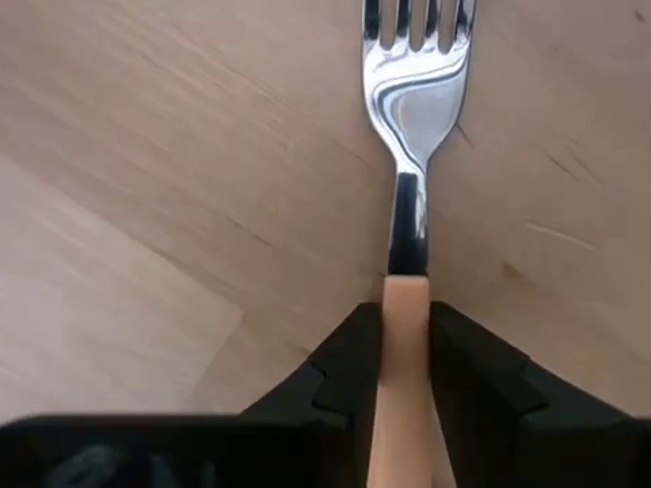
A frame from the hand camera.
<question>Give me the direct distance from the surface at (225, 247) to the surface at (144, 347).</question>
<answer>The 3D distance between the surface at (225, 247) and the surface at (144, 347) comes to 3.2 centimetres.</answer>
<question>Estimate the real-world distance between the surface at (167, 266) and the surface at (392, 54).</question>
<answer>The actual distance between the surface at (167, 266) and the surface at (392, 54) is close to 6.8 centimetres.</answer>
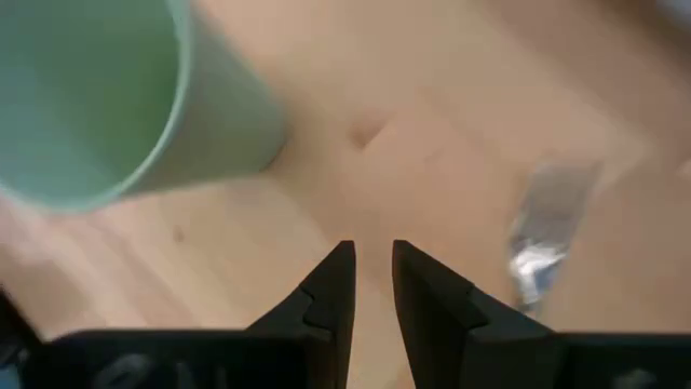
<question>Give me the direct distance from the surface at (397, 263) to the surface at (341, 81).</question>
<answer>The 3D distance between the surface at (397, 263) and the surface at (341, 81) comes to 12.5 centimetres.</answer>
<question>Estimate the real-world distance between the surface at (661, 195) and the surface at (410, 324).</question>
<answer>The actual distance between the surface at (661, 195) and the surface at (410, 324) is close to 15.6 centimetres.</answer>
